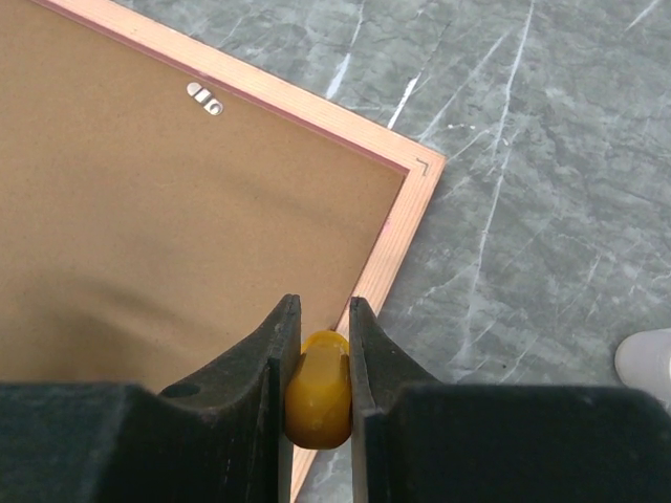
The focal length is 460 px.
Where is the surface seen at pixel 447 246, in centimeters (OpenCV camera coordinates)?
(6.2, -0.3, 25.0)

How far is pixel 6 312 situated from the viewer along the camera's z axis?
0.735 feet

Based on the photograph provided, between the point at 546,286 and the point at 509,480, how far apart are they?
24.4cm

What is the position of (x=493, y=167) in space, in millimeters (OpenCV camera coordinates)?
(91, -49, 259)

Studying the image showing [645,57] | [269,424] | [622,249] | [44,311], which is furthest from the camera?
[645,57]

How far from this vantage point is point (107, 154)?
0.785 feet

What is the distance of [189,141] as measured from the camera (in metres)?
0.24

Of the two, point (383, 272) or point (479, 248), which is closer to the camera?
point (383, 272)

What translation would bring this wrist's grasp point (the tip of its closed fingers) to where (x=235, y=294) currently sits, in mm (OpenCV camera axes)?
(-48, 4, 82)

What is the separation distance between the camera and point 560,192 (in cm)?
25.9

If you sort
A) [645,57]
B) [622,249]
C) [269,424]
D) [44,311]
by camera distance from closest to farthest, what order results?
[269,424], [44,311], [622,249], [645,57]

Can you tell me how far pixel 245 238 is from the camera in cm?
23.6

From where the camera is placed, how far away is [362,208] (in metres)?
0.24

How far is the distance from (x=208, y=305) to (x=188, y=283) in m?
0.01

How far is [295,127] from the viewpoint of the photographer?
24.6cm

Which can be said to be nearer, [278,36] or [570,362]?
[570,362]

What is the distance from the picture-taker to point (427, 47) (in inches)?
10.60

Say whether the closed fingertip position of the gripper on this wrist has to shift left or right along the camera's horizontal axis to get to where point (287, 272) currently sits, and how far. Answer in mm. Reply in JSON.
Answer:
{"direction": "left", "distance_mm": 21}

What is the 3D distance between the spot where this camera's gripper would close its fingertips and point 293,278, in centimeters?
8.7

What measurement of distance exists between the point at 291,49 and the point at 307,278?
0.443 ft

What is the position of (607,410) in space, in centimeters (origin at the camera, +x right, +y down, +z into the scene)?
(2.0, 1.1, 3.2)

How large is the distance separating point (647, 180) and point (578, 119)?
2.13 inches

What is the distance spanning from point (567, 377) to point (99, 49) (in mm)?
310

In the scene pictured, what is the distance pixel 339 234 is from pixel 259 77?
0.306 ft

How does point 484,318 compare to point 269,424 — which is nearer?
point 269,424

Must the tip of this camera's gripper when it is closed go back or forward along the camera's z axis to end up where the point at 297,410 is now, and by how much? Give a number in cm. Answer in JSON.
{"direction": "back", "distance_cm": 5.4}

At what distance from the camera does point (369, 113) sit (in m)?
0.26
